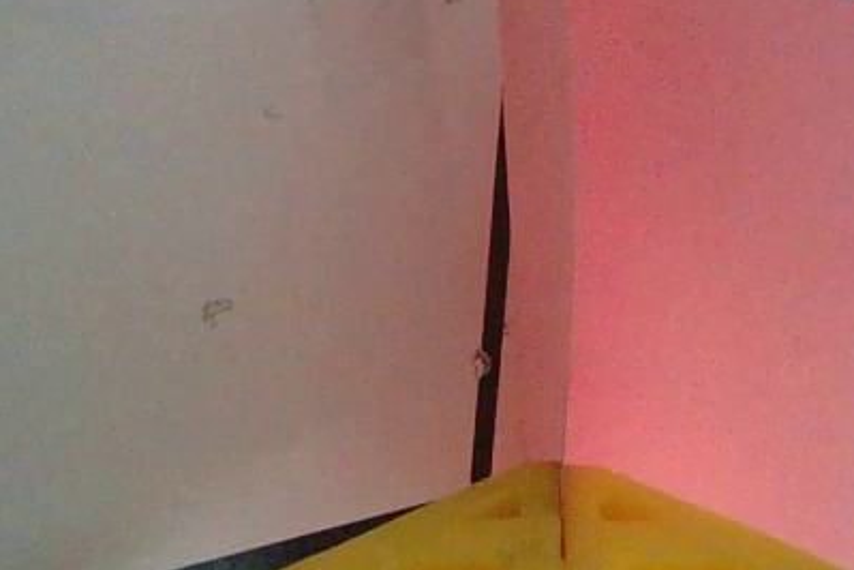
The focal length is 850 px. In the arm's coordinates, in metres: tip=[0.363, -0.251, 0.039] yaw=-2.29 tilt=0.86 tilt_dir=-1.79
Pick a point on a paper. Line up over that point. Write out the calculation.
Paper: at (835, 200)
Going straight down, the gripper lands at: (398, 440)
Error right in the image ≈ 0.069 m
Error up in the image ≈ 0.030 m
Image right, in the arm's axes = (cos(yaw), sin(yaw)) = (cos(-2.29), sin(-2.29)) = (-0.659, -0.752)
Image up, in the arm's axes = (-sin(yaw), cos(yaw)) = (0.752, -0.659)
Move = error right × image right + error up × image up = 0.069 × (-0.659, -0.752) + 0.030 × (0.752, -0.659) = (-0.023, -0.072) m
Goal = tip + move = (0.363, -0.251) + (-0.023, -0.072) = (0.340, -0.323) m
Distance to move = √((-0.023)² + (-0.072)²) = 0.076 m
Lined up already (within 0.02 m)? 0.076 ≥ 0.02, so no
